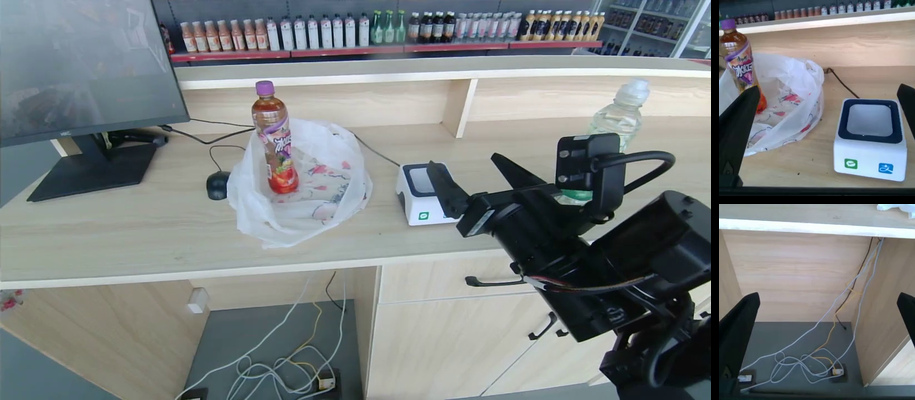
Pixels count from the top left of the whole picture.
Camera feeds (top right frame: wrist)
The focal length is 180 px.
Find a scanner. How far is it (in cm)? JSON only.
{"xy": [871, 138], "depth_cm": 25.7}
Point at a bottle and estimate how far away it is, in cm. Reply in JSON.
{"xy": [739, 64], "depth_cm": 39.5}
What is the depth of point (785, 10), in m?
2.04
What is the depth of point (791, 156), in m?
0.32
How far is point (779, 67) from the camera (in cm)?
54.5
